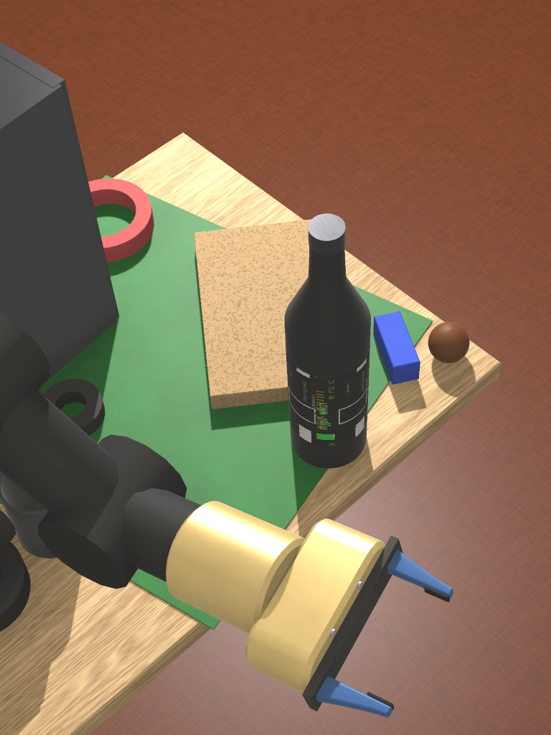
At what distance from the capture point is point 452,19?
9.733 ft

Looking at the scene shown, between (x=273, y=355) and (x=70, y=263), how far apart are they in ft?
0.742

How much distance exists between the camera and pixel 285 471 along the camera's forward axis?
1.153 metres

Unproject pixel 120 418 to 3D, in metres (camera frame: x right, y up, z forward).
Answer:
(-0.158, -0.052, 1.199)

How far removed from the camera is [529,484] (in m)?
2.142

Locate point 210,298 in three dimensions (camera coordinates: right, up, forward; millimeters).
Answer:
(-70, 74, 1261)

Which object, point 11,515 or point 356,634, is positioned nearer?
point 356,634

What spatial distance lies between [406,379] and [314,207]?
143.0 cm

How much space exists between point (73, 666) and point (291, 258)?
1.641 ft

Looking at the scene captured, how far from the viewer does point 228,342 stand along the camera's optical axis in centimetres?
122.3

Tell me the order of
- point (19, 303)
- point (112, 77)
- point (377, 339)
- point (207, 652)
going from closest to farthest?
point (19, 303), point (377, 339), point (207, 652), point (112, 77)

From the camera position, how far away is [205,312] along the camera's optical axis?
124.9cm

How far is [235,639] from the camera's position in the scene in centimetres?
198.3

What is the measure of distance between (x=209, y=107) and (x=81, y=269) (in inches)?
67.22

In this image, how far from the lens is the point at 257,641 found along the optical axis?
2.316ft

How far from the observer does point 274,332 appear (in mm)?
1229

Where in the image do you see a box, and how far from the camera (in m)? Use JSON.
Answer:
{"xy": [249, 307], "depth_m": 1.251}

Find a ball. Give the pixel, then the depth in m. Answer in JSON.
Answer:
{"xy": [448, 342], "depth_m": 1.195}

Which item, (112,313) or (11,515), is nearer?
(11,515)
